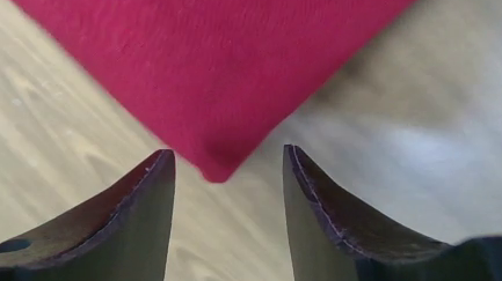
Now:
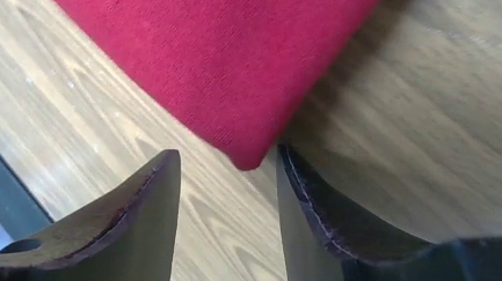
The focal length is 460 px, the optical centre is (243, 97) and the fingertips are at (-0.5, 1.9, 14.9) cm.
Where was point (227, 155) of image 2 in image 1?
[198, 168]
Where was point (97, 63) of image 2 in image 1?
[58, 85]
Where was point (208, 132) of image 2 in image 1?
[187, 146]
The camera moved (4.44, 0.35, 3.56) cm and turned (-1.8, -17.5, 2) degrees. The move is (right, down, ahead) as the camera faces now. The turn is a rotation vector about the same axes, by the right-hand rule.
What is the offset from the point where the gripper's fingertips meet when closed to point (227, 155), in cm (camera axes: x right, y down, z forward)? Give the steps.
Match in image 1: (198, 168)
Lens distortion: small
With the camera's turn undone = (198, 168) rotated by (1.8, 17.5, -2) degrees = (342, 153)
Parallax in x = 342 − 227 = 115 px
Pixels from centre = 342 − 243 = 99 px
Depth = (focal length × move right − pixels from centre × move ahead) / parallax = (460 × 4.44 − 99 × 3.56) / 115 = (2042.4 − 352.44) / 115 = 1689.96 / 115 = 14.7 cm
Right of the camera = (x − centre x) × depth / focal length = (227 − 243) × 14.7 / 460 = -0.5 cm
Down from the camera = (y − centre y) × depth / focal length = (155 − 97) × 14.7 / 460 = 1.9 cm
Offset = (right, down, depth) − fingertips = (-0.5, 1.9, 14.7) − (-0.5, 1.9, 14.9) = (0.0, 0.0, -0.2) cm
Is that point where the fingertips would close? yes
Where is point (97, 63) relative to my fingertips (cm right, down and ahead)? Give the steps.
Match in image 1: (58, 85)
Lens distortion: small
With the camera's turn undone = (58, 85) rotated by (1.8, 17.5, -2) degrees = (207, 75)
Parallax in x = 207 − 97 = 110 px
Pixels from centre = 207 − 243 = -36 px
Depth = (focal length × move right − pixels from centre × move ahead) / parallax = (460 × 4.44 − (-36) × 3.56) / 110 = (2042.4 − (-128.16)) / 110 = 2170.56 / 110 = 19.7 cm
Right of the camera = (x − centre x) × depth / focal length = (97 − 243) × 19.7 / 460 = -6.3 cm
Down from the camera = (y − centre y) × depth / focal length = (63 − 97) × 19.7 / 460 = -1.5 cm
Offset = (right, down, depth) − fingertips = (-6.3, -1.5, 19.7) − (-0.5, 1.9, 14.9) = (-5.8, -3.4, 4.8) cm
Is that point where the fingertips would close? no
